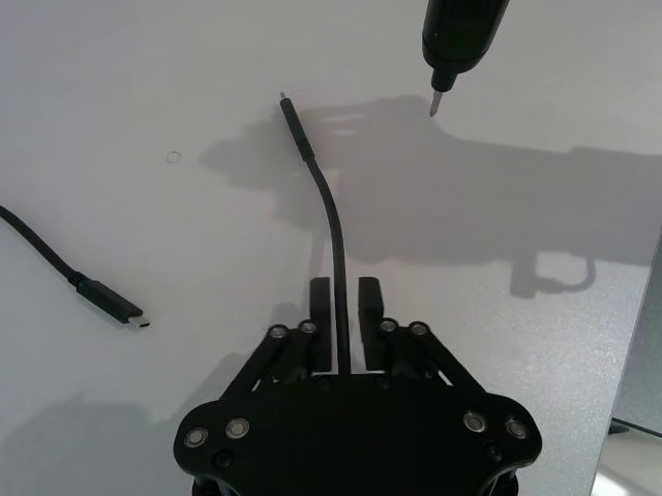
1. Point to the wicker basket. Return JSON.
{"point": null}
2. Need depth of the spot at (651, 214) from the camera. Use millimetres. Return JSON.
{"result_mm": 212}
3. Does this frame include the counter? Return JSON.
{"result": true}
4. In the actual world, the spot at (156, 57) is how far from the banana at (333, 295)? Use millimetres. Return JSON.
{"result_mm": null}
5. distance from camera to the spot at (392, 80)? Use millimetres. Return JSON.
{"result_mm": 244}
